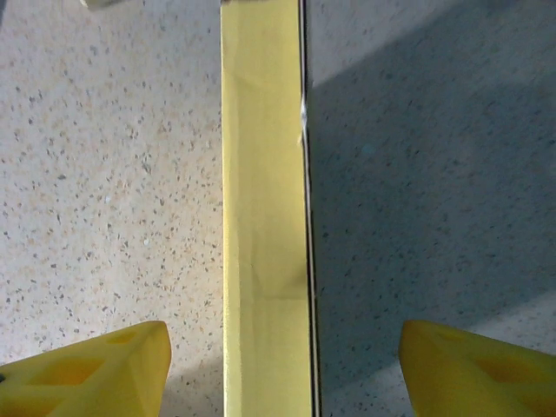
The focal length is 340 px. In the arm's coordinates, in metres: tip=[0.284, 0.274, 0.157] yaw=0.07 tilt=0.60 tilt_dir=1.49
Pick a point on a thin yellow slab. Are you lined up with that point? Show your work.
Thin yellow slab: pixel (267, 358)
Where the gripper would land, going straight down: (279, 327)
Offset right in the picture ≈ -0.004 m
Offset up in the picture ≈ -0.009 m
Picture right, in the arm's axes = (cos(yaw), sin(yaw)) = (cos(0.07), sin(0.07)) = (0.998, 0.070)
Picture up, in the arm's axes = (-sin(yaw), cos(yaw)) = (-0.070, 0.998)
Move = offset right × picture right + offset up × picture up = -0.004 × (0.998, 0.070) + (-0.009) × (-0.070, 0.998) = (-0.003, -0.009) m
Goal = tip + move = (0.284, 0.274) + (-0.003, -0.009) = (0.281, 0.265) m
Distance to move = √((-0.003)² + (-0.009)²) = 0.009 m
Lined up (within 0.02 m)? 0.009 < 0.02, so yes
